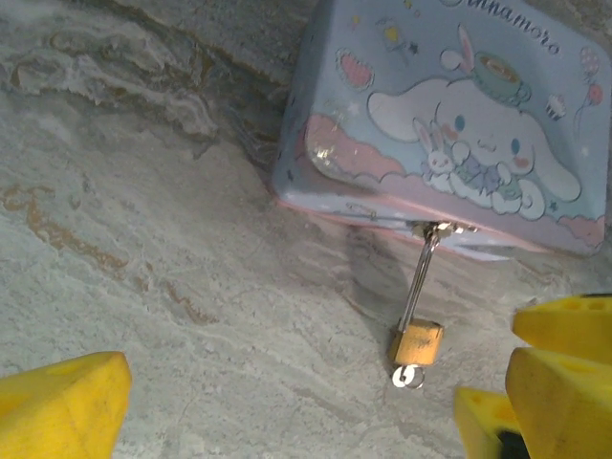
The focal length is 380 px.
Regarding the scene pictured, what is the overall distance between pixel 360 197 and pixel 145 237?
11.2 centimetres

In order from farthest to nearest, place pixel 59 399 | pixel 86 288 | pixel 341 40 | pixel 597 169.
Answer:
pixel 597 169 > pixel 86 288 > pixel 341 40 > pixel 59 399

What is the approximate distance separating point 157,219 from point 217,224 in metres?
0.031

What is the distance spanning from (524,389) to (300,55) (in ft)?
0.636

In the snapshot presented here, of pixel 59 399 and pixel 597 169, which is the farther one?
pixel 597 169

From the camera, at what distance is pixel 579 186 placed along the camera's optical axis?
0.198m

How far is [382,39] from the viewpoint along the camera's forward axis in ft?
0.548

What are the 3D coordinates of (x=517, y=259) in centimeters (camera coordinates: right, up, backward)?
(15.3, -2.2, -27.5)

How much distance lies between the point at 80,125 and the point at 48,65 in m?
0.034

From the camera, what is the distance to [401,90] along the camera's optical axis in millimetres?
166

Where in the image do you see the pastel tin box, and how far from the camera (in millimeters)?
[449, 124], 174 millimeters

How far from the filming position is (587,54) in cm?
21.2

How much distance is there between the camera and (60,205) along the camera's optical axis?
0.596 feet

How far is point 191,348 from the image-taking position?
0.194 meters

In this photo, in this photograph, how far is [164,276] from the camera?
0.193m

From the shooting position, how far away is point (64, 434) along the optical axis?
0.071 meters

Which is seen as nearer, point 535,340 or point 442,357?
point 535,340

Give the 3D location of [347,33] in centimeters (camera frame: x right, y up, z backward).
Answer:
(1.6, 8.5, -16.2)
